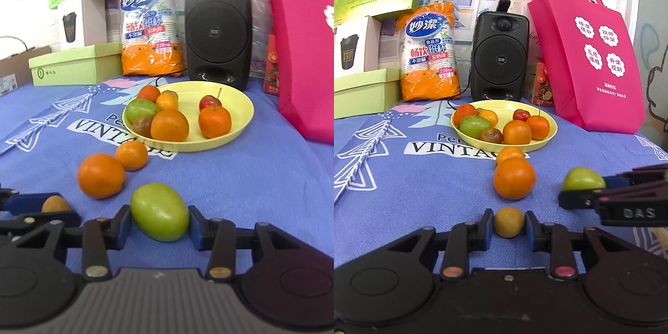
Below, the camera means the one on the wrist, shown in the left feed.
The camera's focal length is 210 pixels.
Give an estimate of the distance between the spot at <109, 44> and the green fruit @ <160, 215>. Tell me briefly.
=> ~0.443 m
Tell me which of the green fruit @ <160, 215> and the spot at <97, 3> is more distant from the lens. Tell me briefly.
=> the spot at <97, 3>
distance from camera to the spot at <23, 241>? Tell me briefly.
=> It's roughly 0.064 m from the lens.
